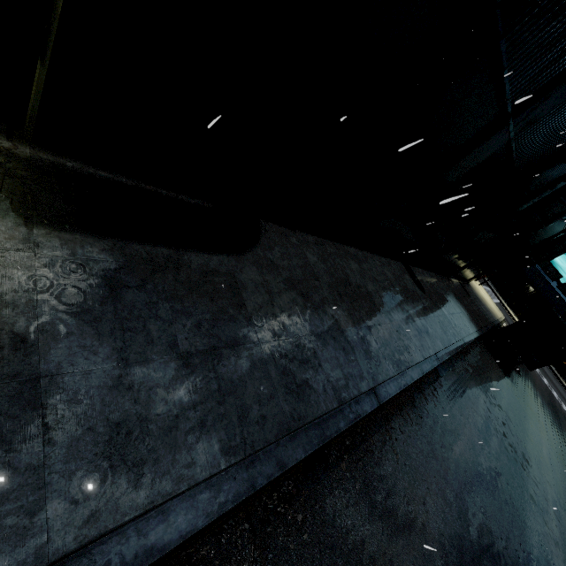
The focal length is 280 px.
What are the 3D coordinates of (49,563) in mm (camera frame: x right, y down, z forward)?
(-1528, 1834, 1849)

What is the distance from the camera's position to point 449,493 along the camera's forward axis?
236 inches

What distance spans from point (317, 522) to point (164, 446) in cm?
237

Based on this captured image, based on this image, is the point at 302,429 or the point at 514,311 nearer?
the point at 302,429

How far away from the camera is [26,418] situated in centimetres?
214

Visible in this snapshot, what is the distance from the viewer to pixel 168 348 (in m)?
3.20

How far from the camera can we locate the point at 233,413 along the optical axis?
3.31 m

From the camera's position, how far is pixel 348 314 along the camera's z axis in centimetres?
666

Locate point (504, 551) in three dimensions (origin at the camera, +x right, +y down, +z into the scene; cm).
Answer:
(490, 594, 626)

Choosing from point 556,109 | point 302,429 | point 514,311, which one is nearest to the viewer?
point 302,429

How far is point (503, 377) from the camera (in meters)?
16.4

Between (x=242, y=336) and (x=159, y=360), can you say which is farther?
(x=242, y=336)

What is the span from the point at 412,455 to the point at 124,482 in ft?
18.5

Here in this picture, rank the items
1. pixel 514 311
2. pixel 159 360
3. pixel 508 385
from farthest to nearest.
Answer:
pixel 514 311, pixel 508 385, pixel 159 360

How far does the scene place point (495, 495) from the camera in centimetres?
744

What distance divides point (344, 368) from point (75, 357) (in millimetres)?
4243

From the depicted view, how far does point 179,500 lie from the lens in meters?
2.49

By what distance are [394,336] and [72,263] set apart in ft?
24.4

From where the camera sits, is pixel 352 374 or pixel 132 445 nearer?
pixel 132 445

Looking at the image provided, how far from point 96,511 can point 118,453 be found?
1.27 ft

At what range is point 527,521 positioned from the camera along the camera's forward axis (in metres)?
7.94

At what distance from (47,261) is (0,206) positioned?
2.30 ft

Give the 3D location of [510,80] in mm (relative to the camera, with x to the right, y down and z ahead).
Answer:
(4718, -4187, 5863)
